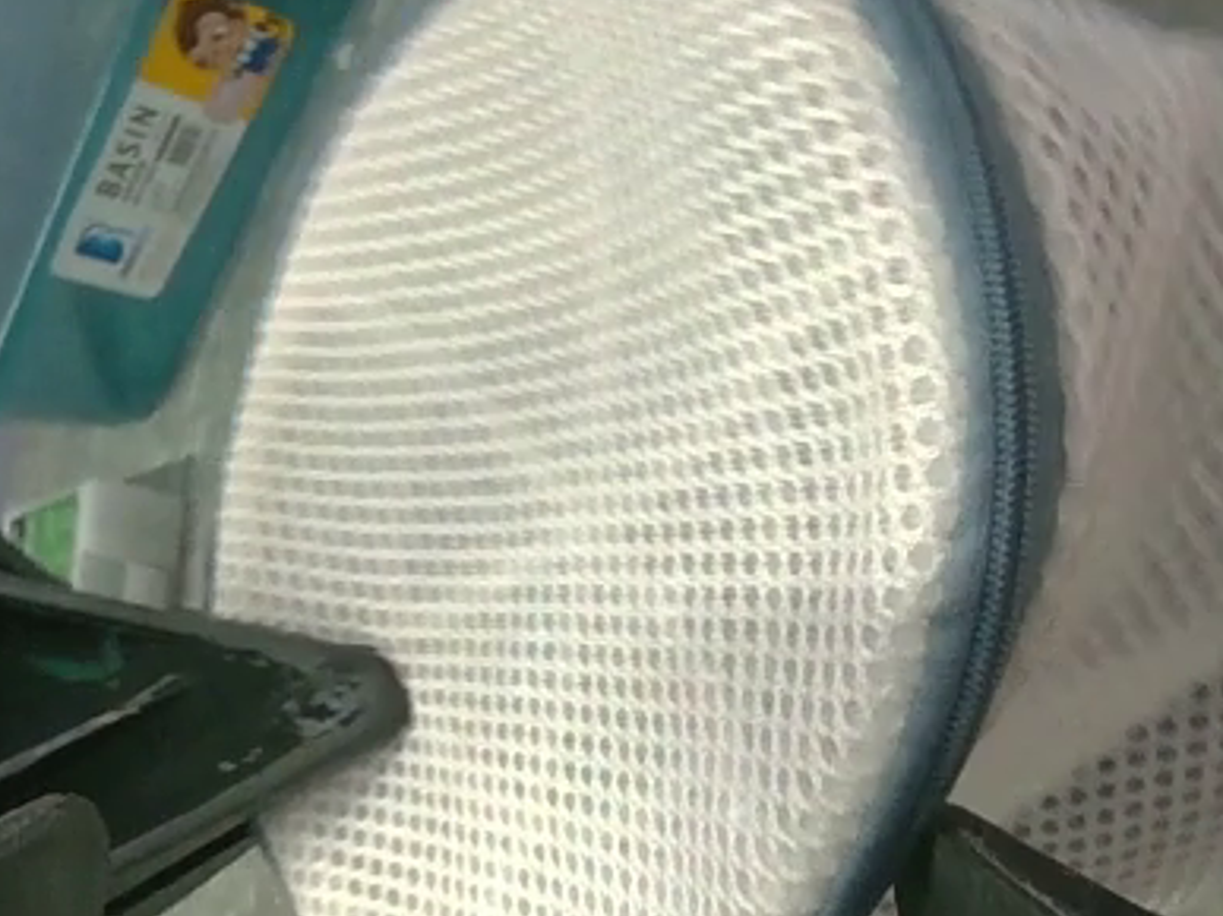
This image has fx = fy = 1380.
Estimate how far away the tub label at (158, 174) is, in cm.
52.6
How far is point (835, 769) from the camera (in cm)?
14.2
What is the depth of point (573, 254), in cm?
18.5
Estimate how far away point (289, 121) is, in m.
0.531
